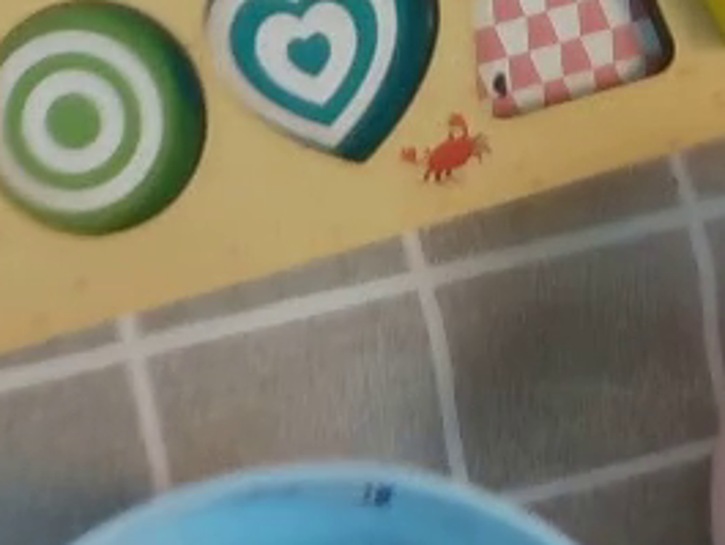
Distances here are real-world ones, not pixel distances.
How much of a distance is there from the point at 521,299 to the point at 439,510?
4.5 cm

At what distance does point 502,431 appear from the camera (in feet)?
0.885

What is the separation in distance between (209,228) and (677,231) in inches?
3.10

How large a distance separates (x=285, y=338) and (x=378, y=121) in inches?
1.47

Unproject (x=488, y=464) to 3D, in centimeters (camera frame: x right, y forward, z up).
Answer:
(2.0, 26.9, -3.1)

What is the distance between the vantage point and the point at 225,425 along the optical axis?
10.18 inches

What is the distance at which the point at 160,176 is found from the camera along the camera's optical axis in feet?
0.835

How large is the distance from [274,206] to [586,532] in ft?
0.243

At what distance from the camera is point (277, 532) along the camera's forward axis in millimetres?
259

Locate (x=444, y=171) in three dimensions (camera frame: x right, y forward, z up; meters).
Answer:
(0.013, 0.265, 0.016)

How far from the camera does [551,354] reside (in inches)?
10.72

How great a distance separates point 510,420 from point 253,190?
0.056 m

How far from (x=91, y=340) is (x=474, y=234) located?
64 millimetres

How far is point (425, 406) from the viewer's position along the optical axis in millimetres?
267

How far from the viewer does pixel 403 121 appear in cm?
26.4

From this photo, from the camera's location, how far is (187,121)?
0.256 metres

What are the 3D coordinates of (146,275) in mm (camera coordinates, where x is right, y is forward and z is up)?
(-33, 253, 0)

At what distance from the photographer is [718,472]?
0.275 metres
